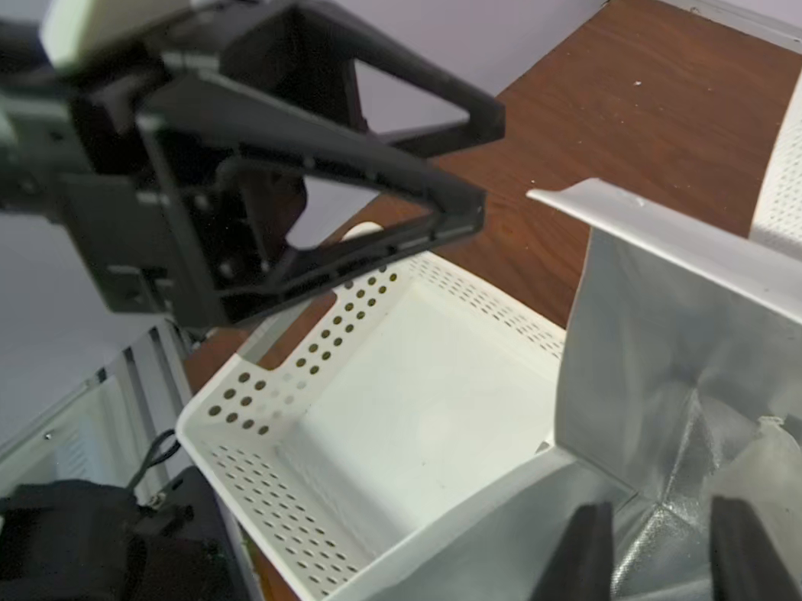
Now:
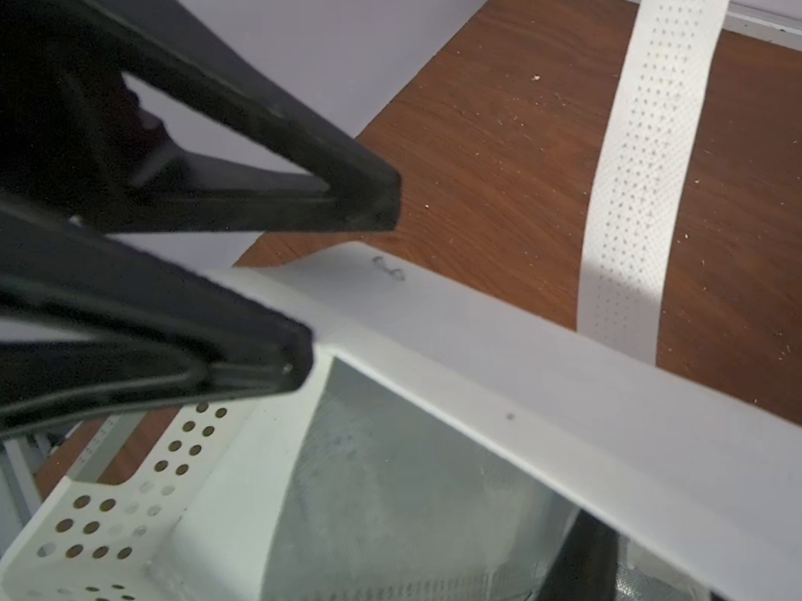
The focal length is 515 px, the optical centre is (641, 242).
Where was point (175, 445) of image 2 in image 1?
[313, 348]
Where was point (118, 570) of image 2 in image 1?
[257, 443]
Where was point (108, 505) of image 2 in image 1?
[260, 385]
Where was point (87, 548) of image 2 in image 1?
[240, 418]
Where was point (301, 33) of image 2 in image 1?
[442, 21]
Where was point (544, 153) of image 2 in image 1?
[638, 150]
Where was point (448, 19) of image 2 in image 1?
[559, 24]
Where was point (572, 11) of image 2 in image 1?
[672, 29]
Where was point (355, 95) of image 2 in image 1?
[473, 81]
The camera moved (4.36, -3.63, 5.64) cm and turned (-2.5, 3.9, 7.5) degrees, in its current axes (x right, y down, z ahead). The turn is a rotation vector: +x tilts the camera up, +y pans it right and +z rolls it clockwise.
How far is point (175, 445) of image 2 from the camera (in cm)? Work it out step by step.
Same point in image 1: (313, 348)
Lens distortion: small, but non-square pixels can throw off triangulation
Depth by eye ≈ 41.5 cm
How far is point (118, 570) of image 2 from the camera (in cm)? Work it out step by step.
Same point in image 1: (257, 443)
Lens distortion: small, but non-square pixels can throw off triangulation
Depth by eye ≈ 38.3 cm
